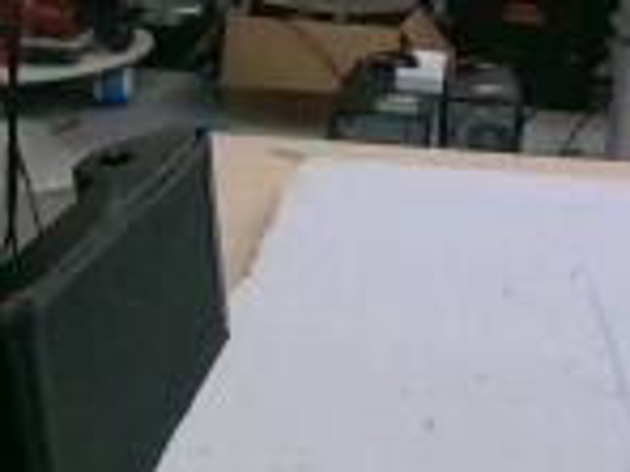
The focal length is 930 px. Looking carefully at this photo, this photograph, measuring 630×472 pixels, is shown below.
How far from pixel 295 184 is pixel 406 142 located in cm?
115.5

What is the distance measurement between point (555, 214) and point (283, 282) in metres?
0.140

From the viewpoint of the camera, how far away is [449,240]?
398 mm

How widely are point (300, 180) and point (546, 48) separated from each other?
2528 mm

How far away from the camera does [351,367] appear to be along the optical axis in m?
0.308

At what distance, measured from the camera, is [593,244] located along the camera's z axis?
0.394 m

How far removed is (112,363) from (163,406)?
1.2 centimetres

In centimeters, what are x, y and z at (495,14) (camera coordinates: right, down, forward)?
(57.1, -70.0, 283.8)

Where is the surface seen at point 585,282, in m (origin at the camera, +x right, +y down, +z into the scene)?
(0.108, 0.019, 0.360)

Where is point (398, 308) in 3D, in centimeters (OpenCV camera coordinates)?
(3.1, 2.6, 34.3)

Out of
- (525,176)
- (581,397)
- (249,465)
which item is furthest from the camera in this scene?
(525,176)

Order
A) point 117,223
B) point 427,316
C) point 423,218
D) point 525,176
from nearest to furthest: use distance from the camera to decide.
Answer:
point 117,223 < point 427,316 < point 423,218 < point 525,176

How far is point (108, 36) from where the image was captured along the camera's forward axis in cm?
306.9

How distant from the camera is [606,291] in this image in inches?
13.97

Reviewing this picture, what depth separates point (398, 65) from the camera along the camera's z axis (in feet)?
5.870

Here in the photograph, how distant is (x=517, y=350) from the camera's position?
12.39 inches

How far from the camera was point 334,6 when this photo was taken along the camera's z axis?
3046 mm

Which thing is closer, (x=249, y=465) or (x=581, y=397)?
(x=249, y=465)

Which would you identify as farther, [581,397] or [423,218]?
[423,218]

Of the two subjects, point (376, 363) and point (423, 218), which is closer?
point (376, 363)

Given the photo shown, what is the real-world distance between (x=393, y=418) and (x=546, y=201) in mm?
193

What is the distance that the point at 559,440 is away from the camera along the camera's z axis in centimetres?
27.0
